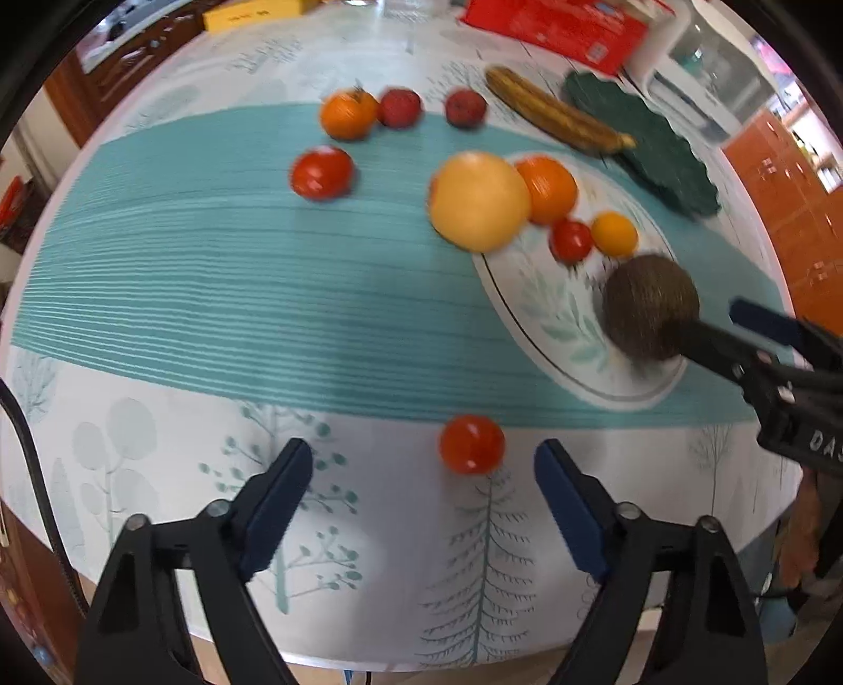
The small red tomato seen at (x=323, y=172) is fixed in place; which horizontal direction should the cherry tomato seen at (x=472, y=443) be shifted to reach it? Answer: left
Does the cherry tomato seen at (x=472, y=443) have a width above 10 mm? Return a boolean. Answer: True
With respect to the picture, does the small red tomato seen at (x=323, y=172) head down or up to reach the cherry tomato seen at (x=472, y=443)? Answer: down
